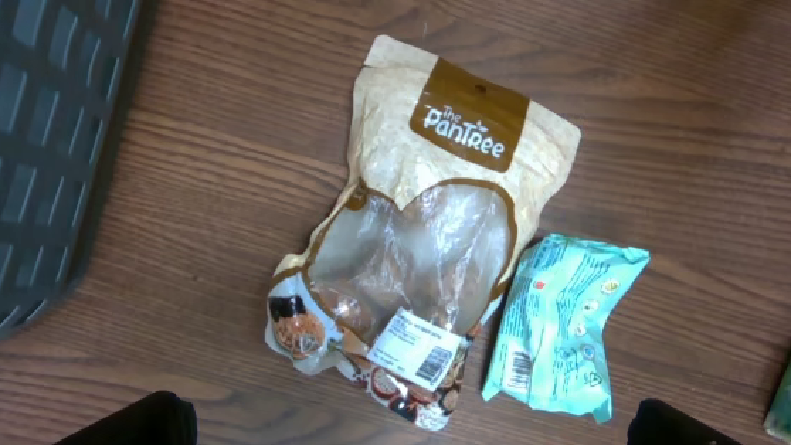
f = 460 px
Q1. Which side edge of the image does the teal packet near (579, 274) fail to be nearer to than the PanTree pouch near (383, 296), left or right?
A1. left

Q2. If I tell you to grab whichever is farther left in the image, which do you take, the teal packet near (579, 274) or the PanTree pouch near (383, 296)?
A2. the PanTree pouch

